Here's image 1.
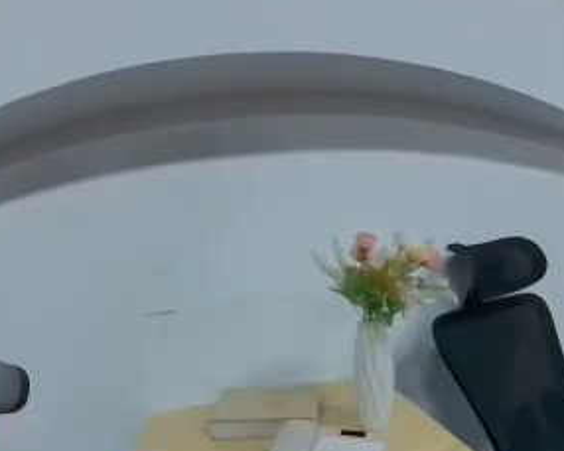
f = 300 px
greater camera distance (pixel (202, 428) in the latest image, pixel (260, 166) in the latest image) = pixel (260, 166) in the latest image
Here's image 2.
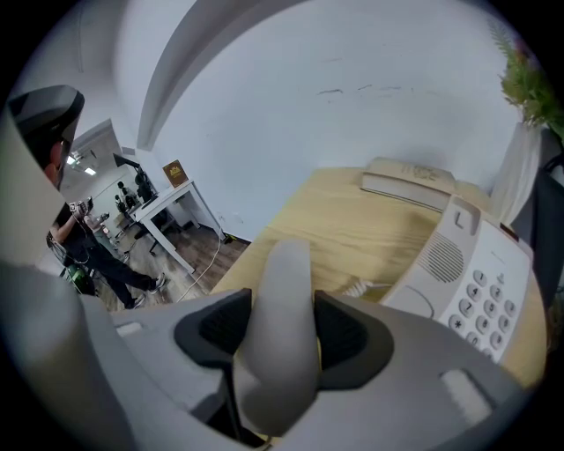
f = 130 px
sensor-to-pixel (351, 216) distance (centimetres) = 24
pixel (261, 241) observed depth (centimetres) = 26
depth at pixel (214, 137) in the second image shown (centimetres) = 62
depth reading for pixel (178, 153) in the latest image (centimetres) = 90
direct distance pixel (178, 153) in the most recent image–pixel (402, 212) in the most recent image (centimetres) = 148
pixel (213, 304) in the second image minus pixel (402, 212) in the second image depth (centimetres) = -15
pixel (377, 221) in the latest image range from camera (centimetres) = 21
